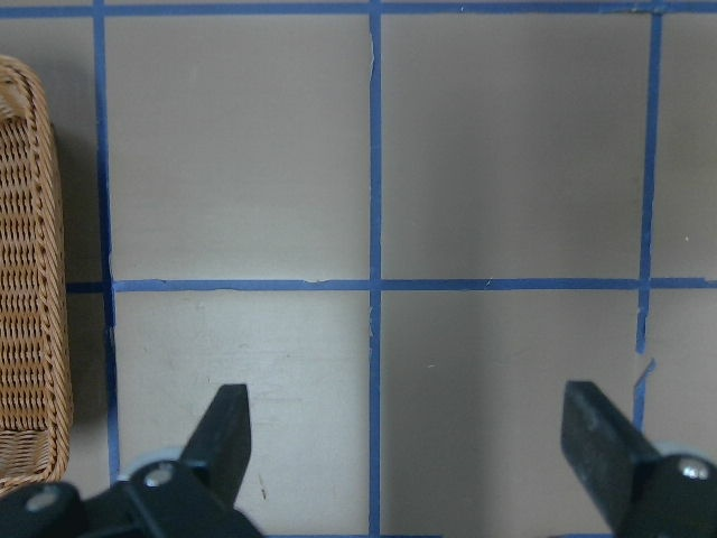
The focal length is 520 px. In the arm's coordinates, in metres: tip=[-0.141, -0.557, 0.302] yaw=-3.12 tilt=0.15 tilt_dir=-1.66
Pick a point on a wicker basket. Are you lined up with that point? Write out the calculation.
Wicker basket: pixel (36, 392)
Going straight down, the gripper lands at: (383, 291)
Gap right in the picture ≈ -0.311 m
Gap up in the picture ≈ -0.086 m
Picture right, in the arm's axes = (cos(yaw), sin(yaw)) = (cos(-3.12), sin(-3.12)) = (-1.000, -0.022)
Picture up, in the arm's axes = (-sin(yaw), cos(yaw)) = (0.022, -1.000)
Move = gap right × picture right + gap up × picture up = -0.311 × (-1.000, -0.022) + (-0.086) × (0.022, -1.000) = (0.309, 0.093) m
New position = tip + move = (-0.141, -0.557) + (0.309, 0.093) = (0.168, -0.464) m
Length of the move = √(0.309² + 0.093²) = 0.323 m
Lined up (within 0.02 m)? 0.323 ≥ 0.02, so no
